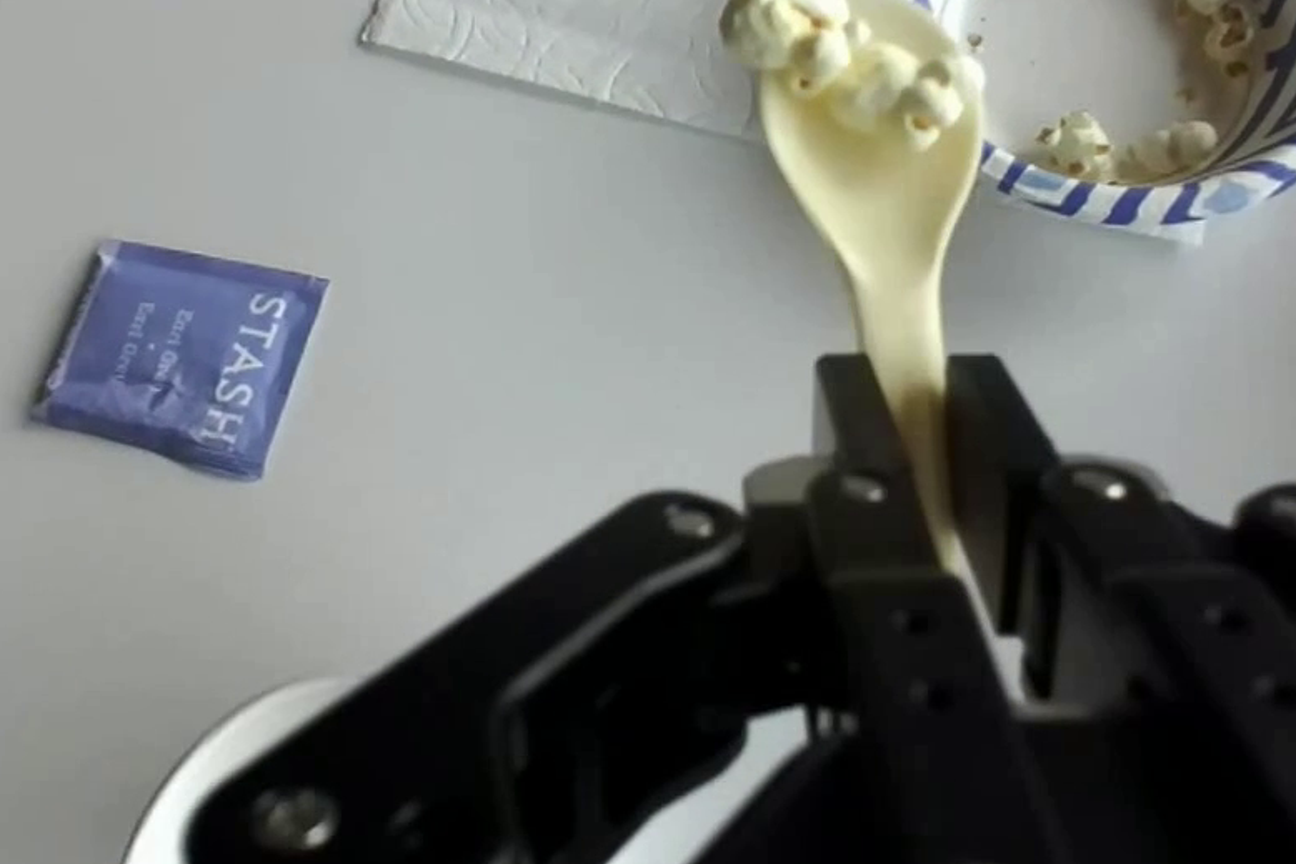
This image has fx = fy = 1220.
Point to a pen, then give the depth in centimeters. I can't find the pen in this picture.
Check whether the camera can see a blue tea sachet. yes
